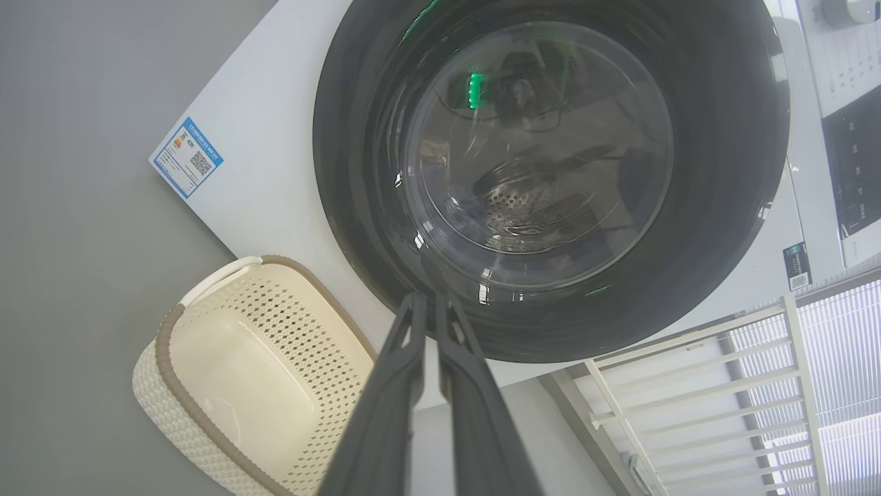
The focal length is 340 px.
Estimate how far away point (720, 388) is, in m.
1.226
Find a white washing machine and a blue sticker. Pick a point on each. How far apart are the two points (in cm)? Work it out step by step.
White washing machine: pixel (310, 174), depth ≈ 43.3 cm
Blue sticker: pixel (188, 159), depth ≈ 45.6 cm
Difference across the image ≈ 18.8 cm
Depth difference = 45.6 - 43.3 = 2.3 cm
Total distance = √(difference across the image² + depth difference²) = √(18.8² + 2.3²) = 18.9 cm
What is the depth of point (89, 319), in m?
0.357
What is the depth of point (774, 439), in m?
1.209
